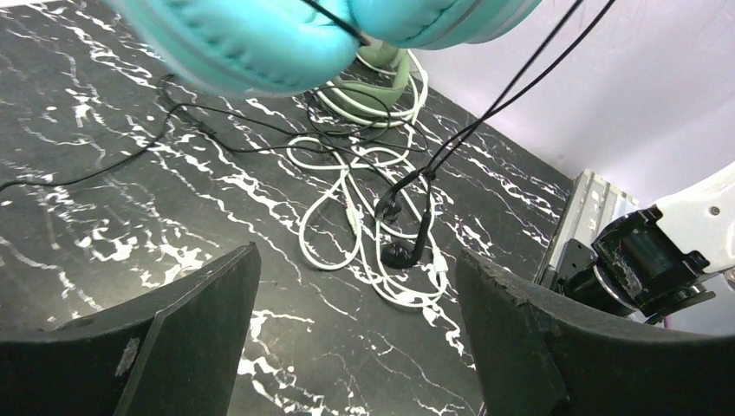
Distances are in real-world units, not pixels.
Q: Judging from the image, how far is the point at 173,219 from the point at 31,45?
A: Measured point to point, the point at 173,219 and the point at 31,45 are 30.3 cm apart.
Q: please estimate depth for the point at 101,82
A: Seen from the camera, the point at 101,82 lies at a depth of 42.6 cm.
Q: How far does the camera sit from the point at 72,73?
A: From the look of it, the point at 72,73 is 42.1 cm from the camera.
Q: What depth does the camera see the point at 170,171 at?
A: The estimated depth of the point at 170,171 from the camera is 37.7 cm.
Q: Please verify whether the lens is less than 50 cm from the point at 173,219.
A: Yes.
